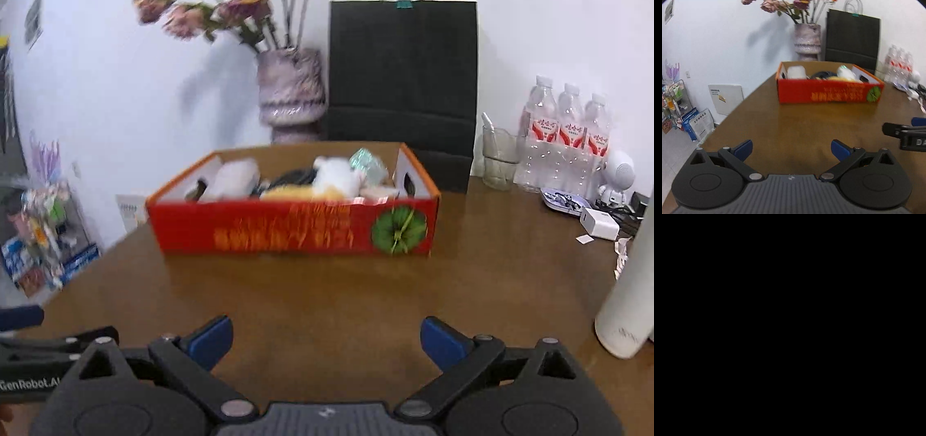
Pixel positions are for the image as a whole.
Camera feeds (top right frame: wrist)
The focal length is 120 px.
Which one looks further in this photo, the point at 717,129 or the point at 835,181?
the point at 717,129

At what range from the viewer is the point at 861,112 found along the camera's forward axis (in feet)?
0.958

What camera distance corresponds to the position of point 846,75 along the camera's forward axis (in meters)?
0.339

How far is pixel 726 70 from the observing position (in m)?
0.805

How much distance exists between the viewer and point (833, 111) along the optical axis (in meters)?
0.296

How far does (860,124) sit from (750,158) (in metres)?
0.240

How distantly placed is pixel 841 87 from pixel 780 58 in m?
0.489

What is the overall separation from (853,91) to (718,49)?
3.010 feet

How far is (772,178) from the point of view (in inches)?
2.25

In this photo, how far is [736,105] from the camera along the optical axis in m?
0.964

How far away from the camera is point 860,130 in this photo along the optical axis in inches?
9.30

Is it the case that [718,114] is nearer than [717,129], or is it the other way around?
[717,129]

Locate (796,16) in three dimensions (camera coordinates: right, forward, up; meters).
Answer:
(0.017, 0.417, 0.402)

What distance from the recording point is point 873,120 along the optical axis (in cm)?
26.3

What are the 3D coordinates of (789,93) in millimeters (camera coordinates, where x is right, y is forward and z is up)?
(-6, 305, 42)

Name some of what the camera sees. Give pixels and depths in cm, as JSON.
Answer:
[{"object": "brown table", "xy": [802, 125], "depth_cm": 25.8}]

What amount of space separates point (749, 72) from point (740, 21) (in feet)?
1.197

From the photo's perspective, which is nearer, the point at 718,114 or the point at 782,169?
the point at 782,169
